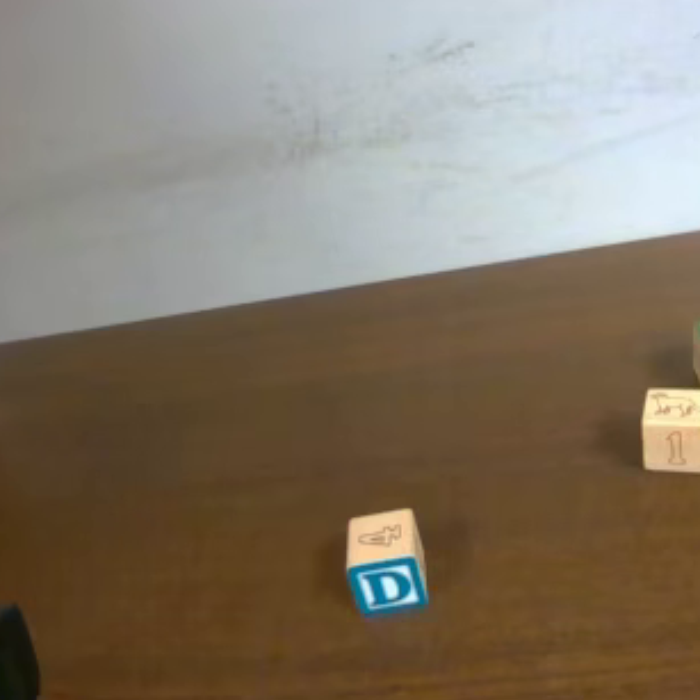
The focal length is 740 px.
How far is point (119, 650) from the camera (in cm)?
33.6
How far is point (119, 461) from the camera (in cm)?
47.8
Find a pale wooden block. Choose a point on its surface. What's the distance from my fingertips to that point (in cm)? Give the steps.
Where the fingertips would meet: at (397, 639), depth: about 9.5 cm
Pale wooden block: at (678, 409), depth: about 35.0 cm
Ahead = object depth - fingertip depth = 35.0 - 9.5 = 25.5 cm
Right of the fingertips: about 13.0 cm
Down from the fingertips: about -1.9 cm
Distance = sqrt(ahead^2 + right^2 + down^2) = sqrt(25.5^2 + 13.0^2 + (-1.9)^2) = 28.7 cm
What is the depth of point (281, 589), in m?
0.346
